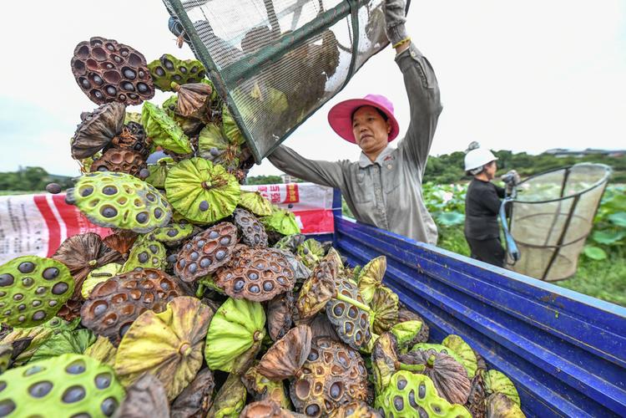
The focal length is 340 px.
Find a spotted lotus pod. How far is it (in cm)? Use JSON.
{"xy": [119, 201], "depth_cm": 38.6}
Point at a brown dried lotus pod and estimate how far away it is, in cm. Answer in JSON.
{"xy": [127, 301], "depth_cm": 37.3}
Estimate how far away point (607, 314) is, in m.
0.364
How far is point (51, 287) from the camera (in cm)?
41.6
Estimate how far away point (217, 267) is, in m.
0.415
